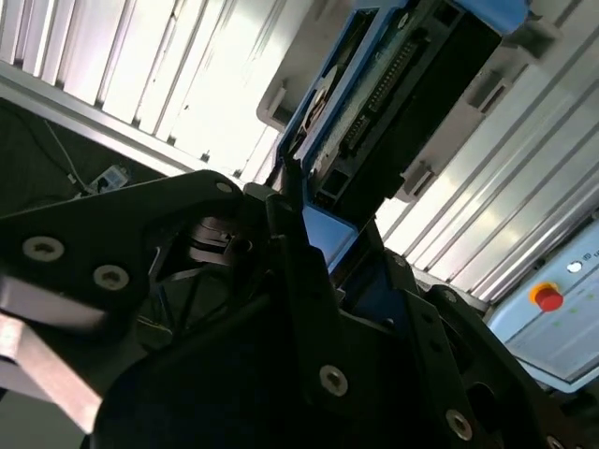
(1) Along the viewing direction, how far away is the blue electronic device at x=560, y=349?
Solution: 53.5 centimetres
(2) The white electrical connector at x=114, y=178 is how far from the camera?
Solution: 130.1 centimetres
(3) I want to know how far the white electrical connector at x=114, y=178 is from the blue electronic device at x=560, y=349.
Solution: 132.6 centimetres
